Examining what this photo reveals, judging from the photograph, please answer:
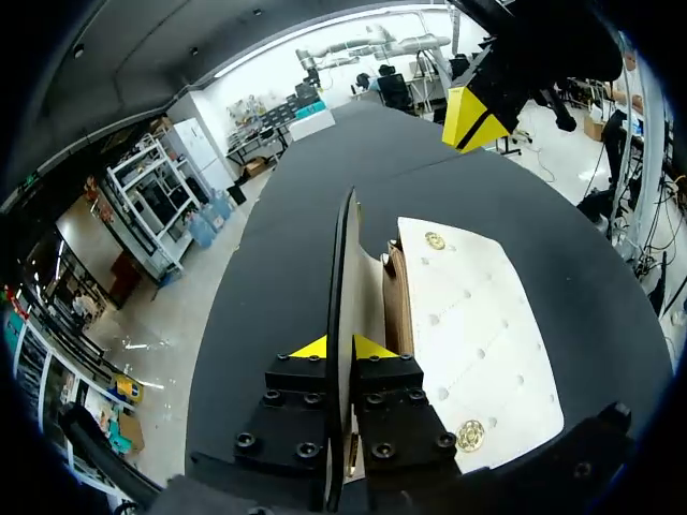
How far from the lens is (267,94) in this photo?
416.0 cm

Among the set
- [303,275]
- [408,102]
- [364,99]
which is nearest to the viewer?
[303,275]

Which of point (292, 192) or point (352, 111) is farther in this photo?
point (352, 111)

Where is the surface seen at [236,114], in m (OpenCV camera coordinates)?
(-2.642, -3.506, 4.386)

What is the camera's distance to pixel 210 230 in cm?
293.6

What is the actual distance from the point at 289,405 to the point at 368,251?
0.967 ft

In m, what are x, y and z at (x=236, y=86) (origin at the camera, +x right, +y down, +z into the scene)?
(-2.585, -4.107, 3.917)

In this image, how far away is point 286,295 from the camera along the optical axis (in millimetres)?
349

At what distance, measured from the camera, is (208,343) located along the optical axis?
33.1 centimetres

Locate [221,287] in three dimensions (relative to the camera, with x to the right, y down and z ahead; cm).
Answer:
(-26.4, 6.8, 44.1)

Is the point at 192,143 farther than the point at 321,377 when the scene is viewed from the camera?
Yes

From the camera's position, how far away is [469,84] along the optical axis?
0.094 metres

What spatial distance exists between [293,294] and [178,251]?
145.92 inches

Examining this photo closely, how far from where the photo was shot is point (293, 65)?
12.263ft

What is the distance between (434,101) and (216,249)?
5257 mm

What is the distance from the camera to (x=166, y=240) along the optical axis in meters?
2.827

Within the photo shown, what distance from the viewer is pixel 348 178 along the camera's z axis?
1.892 feet

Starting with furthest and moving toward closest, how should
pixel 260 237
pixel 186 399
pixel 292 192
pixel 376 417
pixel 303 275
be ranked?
pixel 186 399 > pixel 292 192 > pixel 260 237 > pixel 303 275 > pixel 376 417

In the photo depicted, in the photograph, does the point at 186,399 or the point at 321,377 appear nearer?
the point at 321,377

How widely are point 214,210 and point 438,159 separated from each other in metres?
3.507

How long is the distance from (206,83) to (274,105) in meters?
2.013

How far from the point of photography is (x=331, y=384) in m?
0.073

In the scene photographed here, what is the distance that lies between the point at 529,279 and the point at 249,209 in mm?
3585
